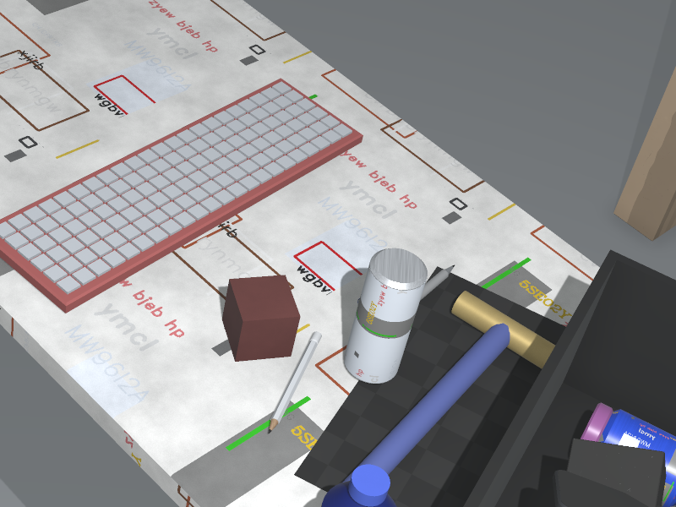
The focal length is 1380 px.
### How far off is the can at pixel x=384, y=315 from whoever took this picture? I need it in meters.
1.24

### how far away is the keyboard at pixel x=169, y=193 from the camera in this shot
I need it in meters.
1.43

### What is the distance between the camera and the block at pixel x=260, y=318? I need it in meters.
1.27

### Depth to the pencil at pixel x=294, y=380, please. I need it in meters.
1.28

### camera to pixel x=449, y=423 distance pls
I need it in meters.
1.29

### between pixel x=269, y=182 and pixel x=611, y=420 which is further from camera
pixel x=269, y=182

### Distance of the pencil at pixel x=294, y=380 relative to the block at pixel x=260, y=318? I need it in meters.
0.07

